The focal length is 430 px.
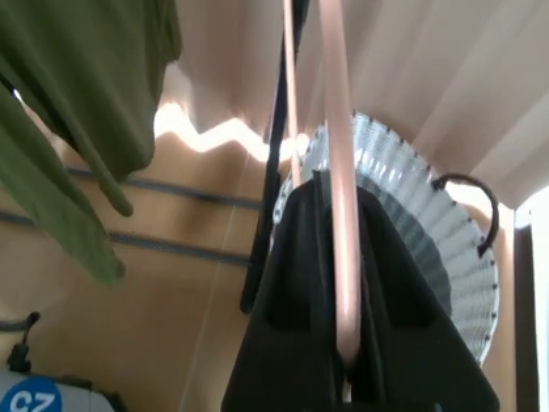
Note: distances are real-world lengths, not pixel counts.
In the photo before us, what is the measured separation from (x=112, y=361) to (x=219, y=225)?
391 mm

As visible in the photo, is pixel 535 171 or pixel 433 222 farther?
pixel 535 171

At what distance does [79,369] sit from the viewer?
0.936m

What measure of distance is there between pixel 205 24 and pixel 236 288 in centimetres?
58.4

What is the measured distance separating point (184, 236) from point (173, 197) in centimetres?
10.6

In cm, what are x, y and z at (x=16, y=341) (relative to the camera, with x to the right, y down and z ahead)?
(-55.8, 29.5, 94.3)

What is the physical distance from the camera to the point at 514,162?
1.043m

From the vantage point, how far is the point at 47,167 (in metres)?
0.487

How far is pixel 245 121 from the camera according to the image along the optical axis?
46.47 inches

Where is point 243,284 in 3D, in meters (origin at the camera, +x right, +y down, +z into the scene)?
(-0.073, 0.188, 1.028)

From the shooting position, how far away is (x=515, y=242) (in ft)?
3.777

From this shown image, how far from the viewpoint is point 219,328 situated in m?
0.992

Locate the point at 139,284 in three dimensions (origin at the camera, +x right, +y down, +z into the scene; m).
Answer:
(-0.314, 0.183, 1.014)

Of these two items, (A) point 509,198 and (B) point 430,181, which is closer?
(B) point 430,181

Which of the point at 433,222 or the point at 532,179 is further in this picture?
the point at 532,179

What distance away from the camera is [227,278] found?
3.379 ft

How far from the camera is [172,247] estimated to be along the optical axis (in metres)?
1.039

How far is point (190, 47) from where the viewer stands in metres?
0.897

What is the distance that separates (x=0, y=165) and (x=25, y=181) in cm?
3.0

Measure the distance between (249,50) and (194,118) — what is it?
0.848 ft

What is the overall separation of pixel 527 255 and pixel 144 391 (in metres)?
1.011
